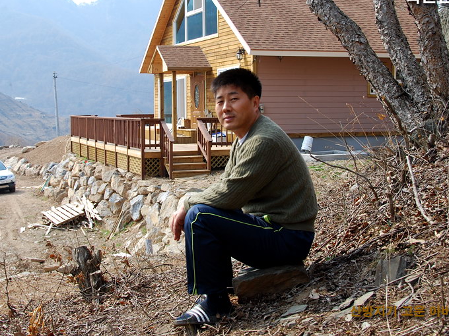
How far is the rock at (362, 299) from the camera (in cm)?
295.9
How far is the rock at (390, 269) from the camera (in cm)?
309.4
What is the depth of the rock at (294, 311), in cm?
318.4
